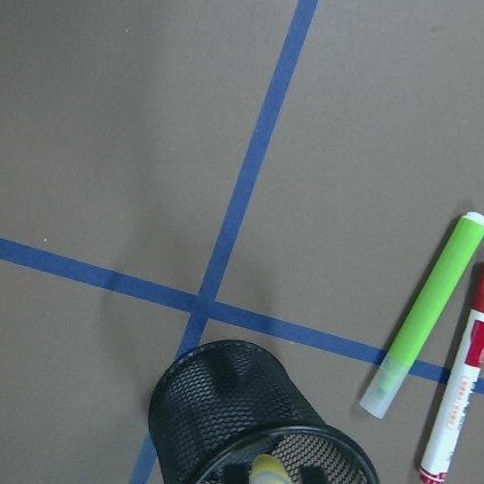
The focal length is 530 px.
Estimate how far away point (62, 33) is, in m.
0.250
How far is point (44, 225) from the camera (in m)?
0.260
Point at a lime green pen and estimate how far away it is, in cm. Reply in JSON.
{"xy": [467, 236], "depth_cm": 31.0}
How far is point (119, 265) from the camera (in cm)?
27.2
